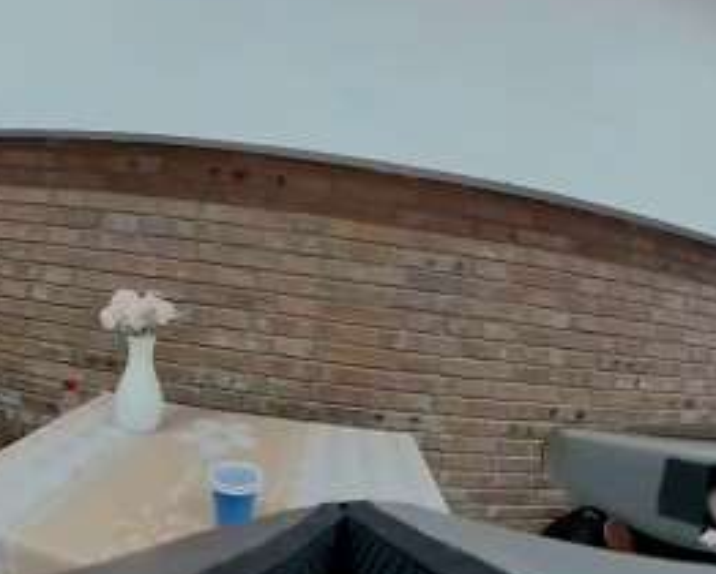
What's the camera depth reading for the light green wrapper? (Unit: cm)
No light green wrapper visible

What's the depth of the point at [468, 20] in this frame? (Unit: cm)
102.3

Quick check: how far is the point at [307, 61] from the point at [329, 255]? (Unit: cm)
52.4

